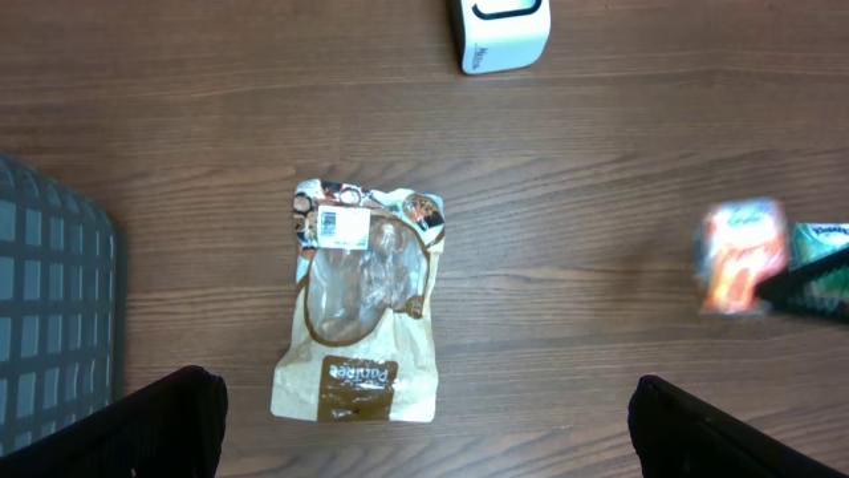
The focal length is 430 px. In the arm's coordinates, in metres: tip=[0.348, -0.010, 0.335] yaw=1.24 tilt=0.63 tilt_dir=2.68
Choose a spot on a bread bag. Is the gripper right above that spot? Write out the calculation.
Bread bag: pixel (361, 299)
Going straight down, the gripper lands at: (395, 330)
Gap right in the image ≈ -0.033 m
Gap up in the image ≈ 0.029 m
Image right, in the arm's axes = (cos(yaw), sin(yaw)) = (cos(1.24), sin(1.24)) = (0.325, 0.946)
Image up, in the arm's axes = (-sin(yaw), cos(yaw)) = (-0.946, 0.325)
Move = gap right × image right + gap up × image up = -0.033 × (0.325, 0.946) + 0.029 × (-0.946, 0.325) = (-0.038, -0.022) m
Goal = tip + move = (0.348, -0.010) + (-0.038, -0.022) = (0.310, -0.032) m
Length of the move = √((-0.038)² + (-0.022)²) = 0.044 m
Lined up (within 0.02 m)? 0.044 ≥ 0.02, so no
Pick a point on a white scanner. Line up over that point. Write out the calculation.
White scanner: pixel (504, 31)
Going straight down, the gripper lands at: (395, 330)
Gap right in the image ≈ 0.099 m
Gap up in the image ≈ 0.290 m
Image right, in the arm's axes = (cos(yaw), sin(yaw)) = (cos(1.24), sin(1.24)) = (0.325, 0.946)
Image up, in the arm's axes = (-sin(yaw), cos(yaw)) = (-0.946, 0.325)
Move = gap right × image right + gap up × image up = 0.099 × (0.325, 0.946) + 0.290 × (-0.946, 0.325) = (-0.242, 0.188) m
Goal = tip + move = (0.348, -0.010) + (-0.242, 0.188) = (0.106, 0.178) m
Length of the move = √((-0.242)² + 0.188²) = 0.306 m
Lined up already (within 0.02 m)? 0.306 ≥ 0.02, so no
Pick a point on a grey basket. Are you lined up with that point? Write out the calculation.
Grey basket: pixel (55, 319)
Going straight down, the gripper lands at: (395, 330)
Gap right in the image ≈ -0.245 m
Gap up in the image ≈ 0.008 m
Image right, in the arm's axes = (cos(yaw), sin(yaw)) = (cos(1.24), sin(1.24)) = (0.325, 0.946)
Image up, in the arm's axes = (-sin(yaw), cos(yaw)) = (-0.946, 0.325)
Move = gap right × image right + gap up × image up = -0.245 × (0.325, 0.946) + 0.008 × (-0.946, 0.325) = (-0.087, -0.229) m
Goal = tip + move = (0.348, -0.010) + (-0.087, -0.229) = (0.261, -0.239) m
Length of the move = √((-0.087)² + (-0.229)²) = 0.245 m
Lined up (within 0.02 m)? 0.245 ≥ 0.02, so no
